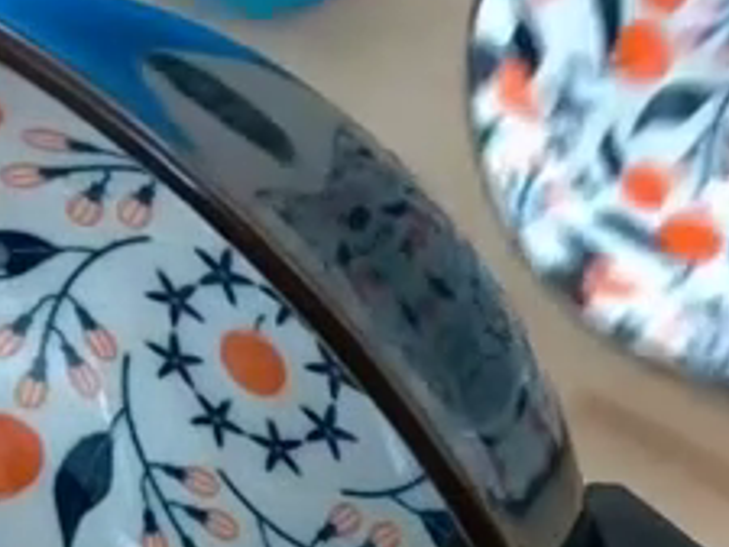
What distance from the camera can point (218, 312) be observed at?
0.458 ft

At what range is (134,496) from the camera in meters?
0.149

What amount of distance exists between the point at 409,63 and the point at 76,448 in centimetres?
16.3

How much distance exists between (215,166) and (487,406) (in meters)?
0.028

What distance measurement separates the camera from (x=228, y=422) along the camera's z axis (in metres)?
0.142

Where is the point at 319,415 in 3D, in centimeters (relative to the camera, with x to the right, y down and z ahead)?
(-0.5, 1.8, 13.5)

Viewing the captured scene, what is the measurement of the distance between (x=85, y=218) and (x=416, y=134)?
0.148 metres

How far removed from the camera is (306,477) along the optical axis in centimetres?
13.7

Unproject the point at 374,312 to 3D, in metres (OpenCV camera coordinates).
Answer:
(0.001, 0.003, 0.076)

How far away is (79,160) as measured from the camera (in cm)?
13.5

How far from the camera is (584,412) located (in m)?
0.389

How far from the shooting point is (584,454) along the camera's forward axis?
38.5 centimetres

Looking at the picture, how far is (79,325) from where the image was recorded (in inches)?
5.79

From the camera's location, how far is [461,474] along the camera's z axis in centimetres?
7.4

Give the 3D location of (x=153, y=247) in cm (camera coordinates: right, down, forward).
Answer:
(-2.6, -0.3, 14.0)
